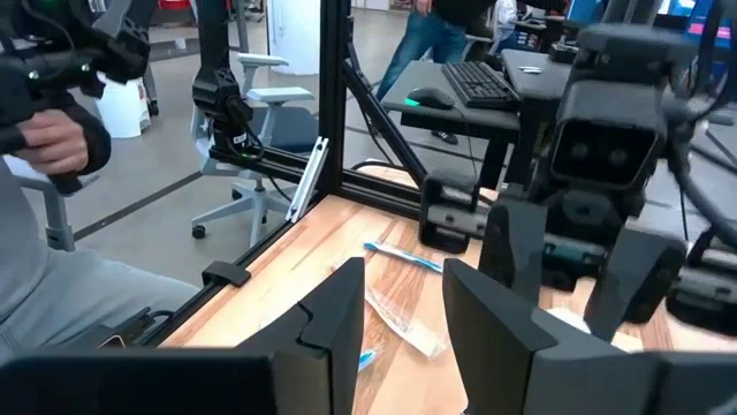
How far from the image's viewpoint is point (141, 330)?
1.276 ft

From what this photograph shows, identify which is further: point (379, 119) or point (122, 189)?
point (122, 189)

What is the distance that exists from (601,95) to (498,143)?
787 mm

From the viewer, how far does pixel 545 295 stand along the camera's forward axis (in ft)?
1.66

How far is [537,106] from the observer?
34.14 inches

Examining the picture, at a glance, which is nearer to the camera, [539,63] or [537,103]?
[537,103]

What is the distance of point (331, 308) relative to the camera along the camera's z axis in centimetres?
7.3

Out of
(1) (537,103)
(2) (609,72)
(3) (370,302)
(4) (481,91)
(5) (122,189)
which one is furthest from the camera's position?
(5) (122,189)

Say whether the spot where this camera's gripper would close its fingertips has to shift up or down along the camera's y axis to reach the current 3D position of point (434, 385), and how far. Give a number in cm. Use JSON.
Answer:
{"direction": "down", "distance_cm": 16.4}

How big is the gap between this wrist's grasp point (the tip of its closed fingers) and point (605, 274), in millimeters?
126

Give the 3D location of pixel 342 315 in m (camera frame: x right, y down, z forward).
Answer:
(-0.005, 0.020, 0.070)

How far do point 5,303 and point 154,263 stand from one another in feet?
3.60

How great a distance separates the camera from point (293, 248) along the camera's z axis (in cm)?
54.8

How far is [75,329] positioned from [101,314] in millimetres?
39

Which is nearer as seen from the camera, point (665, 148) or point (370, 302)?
point (665, 148)

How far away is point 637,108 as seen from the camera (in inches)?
7.31

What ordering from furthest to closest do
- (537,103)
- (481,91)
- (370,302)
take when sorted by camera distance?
(481,91)
(537,103)
(370,302)

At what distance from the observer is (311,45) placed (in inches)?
140.41

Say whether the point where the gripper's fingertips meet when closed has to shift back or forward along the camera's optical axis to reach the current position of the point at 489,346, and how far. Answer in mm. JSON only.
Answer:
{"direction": "back", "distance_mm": 37}

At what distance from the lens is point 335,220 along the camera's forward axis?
616 millimetres

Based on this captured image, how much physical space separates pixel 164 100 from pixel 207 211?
6.323 ft

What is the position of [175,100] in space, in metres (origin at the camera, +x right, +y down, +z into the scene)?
(-1.722, -0.958, 3.304)

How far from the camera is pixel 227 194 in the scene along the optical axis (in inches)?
82.02

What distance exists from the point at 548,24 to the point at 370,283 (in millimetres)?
3272

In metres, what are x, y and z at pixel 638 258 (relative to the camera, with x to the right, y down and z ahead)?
(0.130, 0.024, 0.178)

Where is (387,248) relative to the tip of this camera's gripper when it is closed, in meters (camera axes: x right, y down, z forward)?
(0.018, 0.041, 0.448)

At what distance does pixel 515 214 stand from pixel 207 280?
1.381 ft
